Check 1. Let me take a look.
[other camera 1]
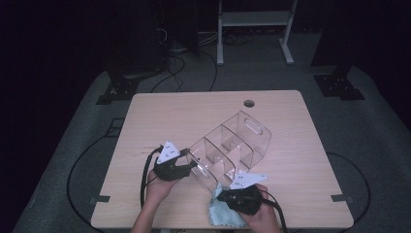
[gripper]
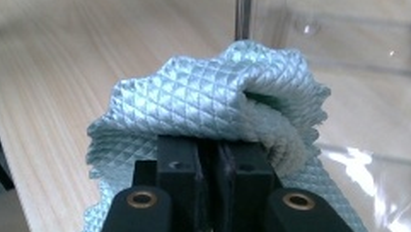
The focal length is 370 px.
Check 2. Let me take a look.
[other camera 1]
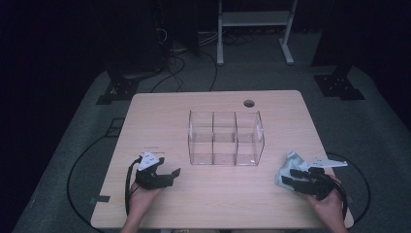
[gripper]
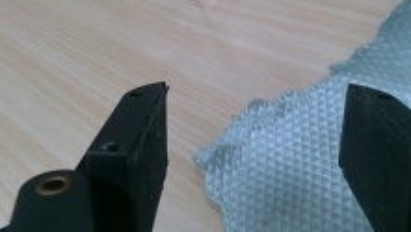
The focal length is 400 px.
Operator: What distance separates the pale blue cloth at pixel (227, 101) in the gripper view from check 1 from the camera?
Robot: approximately 86 millimetres
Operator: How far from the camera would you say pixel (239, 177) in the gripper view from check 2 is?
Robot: approximately 143 millimetres
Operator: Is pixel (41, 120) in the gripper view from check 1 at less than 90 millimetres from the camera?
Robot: no
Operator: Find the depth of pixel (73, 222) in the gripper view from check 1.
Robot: approximately 172 millimetres
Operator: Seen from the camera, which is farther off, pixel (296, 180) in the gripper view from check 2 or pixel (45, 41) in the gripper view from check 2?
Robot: pixel (45, 41) in the gripper view from check 2
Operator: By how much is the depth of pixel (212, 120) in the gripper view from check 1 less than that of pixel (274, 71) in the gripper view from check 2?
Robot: 74 millimetres
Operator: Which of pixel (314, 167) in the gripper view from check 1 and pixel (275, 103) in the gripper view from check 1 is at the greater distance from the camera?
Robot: pixel (314, 167) in the gripper view from check 1
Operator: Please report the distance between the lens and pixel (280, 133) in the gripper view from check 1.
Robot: approximately 97 millimetres
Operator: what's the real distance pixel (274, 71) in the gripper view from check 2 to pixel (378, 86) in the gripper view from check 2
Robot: approximately 42 millimetres
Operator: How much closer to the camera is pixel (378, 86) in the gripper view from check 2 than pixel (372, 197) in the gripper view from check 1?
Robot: 41 millimetres
